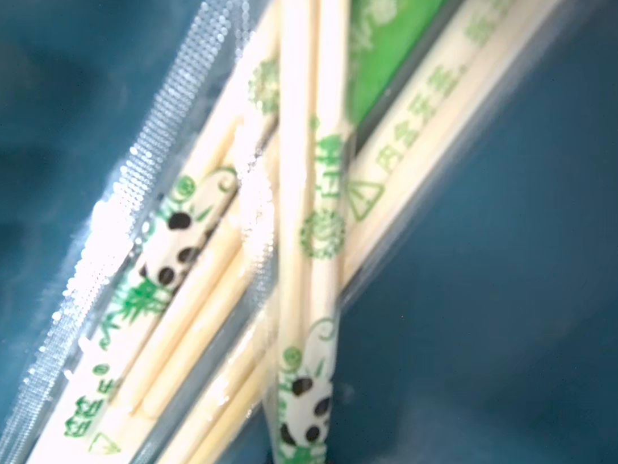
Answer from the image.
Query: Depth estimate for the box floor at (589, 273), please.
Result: 72 millimeters
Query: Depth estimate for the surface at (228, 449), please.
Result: 83 millimeters
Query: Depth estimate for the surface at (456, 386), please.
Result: 79 millimeters
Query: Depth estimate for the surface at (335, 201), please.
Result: 61 millimeters
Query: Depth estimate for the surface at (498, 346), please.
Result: 76 millimeters
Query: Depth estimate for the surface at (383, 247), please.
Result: 68 millimeters
